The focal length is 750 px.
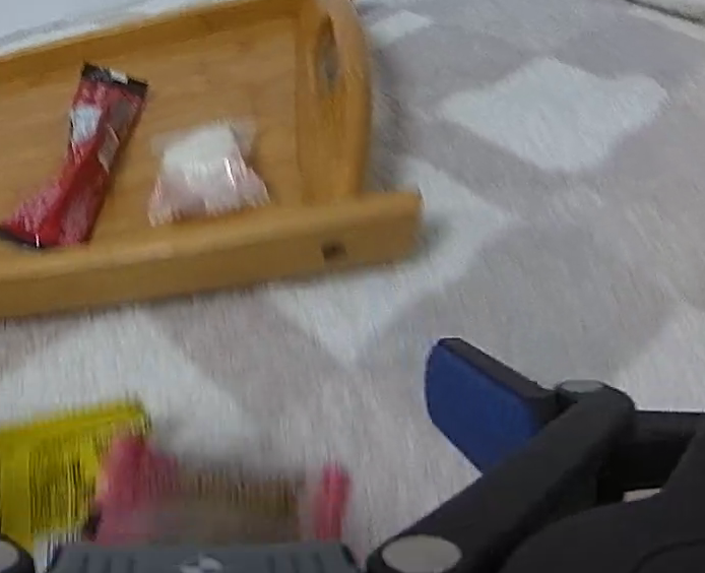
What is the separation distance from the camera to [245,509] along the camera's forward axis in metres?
0.183

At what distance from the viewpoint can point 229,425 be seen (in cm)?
22.8

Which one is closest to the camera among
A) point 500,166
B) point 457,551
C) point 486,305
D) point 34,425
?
point 457,551

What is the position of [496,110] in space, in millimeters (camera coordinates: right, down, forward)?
(67, -78, 337)

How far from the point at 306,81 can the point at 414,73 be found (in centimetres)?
6.0

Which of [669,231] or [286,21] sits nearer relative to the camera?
[669,231]

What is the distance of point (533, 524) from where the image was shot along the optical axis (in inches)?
2.85

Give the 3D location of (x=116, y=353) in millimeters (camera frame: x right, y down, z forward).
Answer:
(-81, 25, 255)

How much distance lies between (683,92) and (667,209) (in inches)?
3.52

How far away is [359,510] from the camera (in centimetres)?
20.2

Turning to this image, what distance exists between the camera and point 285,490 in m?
0.190

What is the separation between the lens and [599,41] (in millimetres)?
382

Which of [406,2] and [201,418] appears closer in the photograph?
[201,418]

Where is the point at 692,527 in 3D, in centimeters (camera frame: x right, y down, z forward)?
(3.3, 2.4, 6.5)

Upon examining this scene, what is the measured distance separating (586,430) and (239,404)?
16.0 centimetres

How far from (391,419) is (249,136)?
0.553 ft

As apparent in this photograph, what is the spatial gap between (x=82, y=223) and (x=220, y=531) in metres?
0.159

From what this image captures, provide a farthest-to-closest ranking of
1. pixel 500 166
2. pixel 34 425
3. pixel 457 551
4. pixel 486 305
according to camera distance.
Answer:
pixel 500 166
pixel 486 305
pixel 34 425
pixel 457 551

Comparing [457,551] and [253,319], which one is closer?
[457,551]

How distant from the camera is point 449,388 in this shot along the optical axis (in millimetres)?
130

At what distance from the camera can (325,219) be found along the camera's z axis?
249 millimetres

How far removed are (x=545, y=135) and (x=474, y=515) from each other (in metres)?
0.269

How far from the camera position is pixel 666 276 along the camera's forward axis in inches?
9.59
